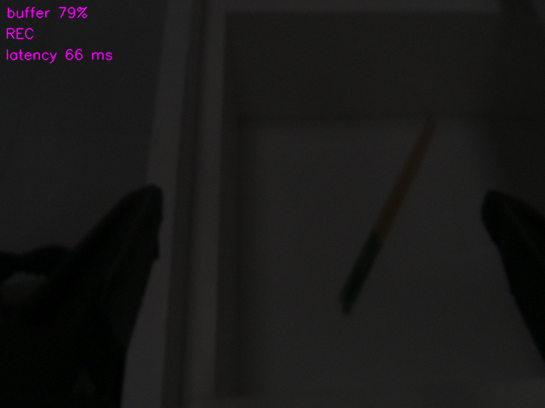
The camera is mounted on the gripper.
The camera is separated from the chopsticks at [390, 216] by 41.8 cm.
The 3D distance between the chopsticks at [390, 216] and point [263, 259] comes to 13.2 cm.
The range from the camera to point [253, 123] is 44.8 cm.
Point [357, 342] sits 35.8 cm from the camera.
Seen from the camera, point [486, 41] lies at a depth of 36.4 cm.
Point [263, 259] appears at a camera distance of 39.4 cm.
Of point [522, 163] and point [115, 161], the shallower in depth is point [522, 163].
